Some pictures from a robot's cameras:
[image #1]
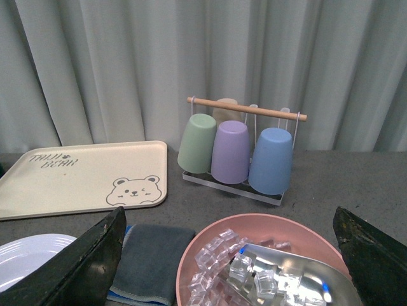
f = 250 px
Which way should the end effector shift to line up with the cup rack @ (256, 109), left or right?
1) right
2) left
1) right

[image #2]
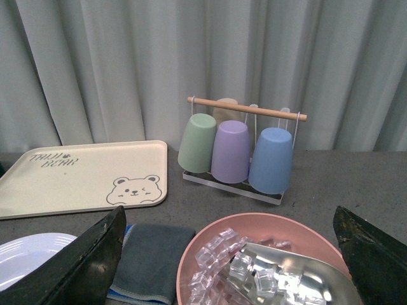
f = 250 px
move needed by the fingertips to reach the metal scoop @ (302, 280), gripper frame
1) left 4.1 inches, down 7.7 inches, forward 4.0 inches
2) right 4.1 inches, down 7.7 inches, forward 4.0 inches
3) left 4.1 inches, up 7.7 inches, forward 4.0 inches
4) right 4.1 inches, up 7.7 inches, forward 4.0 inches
2) right 4.1 inches, down 7.7 inches, forward 4.0 inches

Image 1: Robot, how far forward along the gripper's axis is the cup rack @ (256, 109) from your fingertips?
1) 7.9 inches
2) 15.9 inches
2) 15.9 inches

